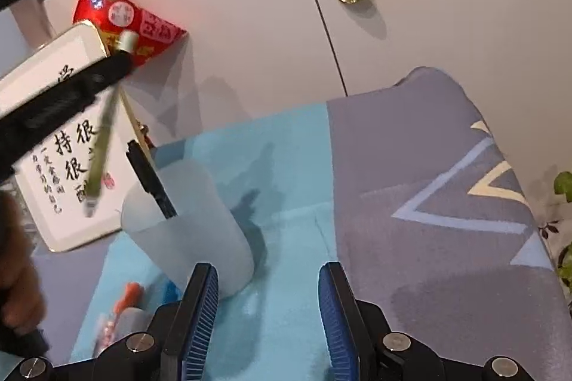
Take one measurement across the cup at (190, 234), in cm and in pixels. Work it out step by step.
Physical span ≈ 6.8 cm
Opposite edges: (150, 258), (230, 212)
Span in pixels = √((230 - 150)² + (258 - 212)²) = 92 px
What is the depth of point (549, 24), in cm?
43.5
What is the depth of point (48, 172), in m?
0.392
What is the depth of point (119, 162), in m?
0.388
